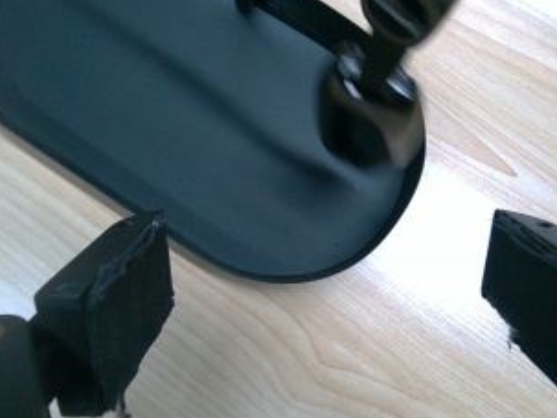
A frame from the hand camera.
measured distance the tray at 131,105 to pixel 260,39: 9 cm
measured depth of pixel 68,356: 7 cm
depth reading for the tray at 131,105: 25 cm
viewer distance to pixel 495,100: 25 cm
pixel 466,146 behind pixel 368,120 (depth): 6 cm
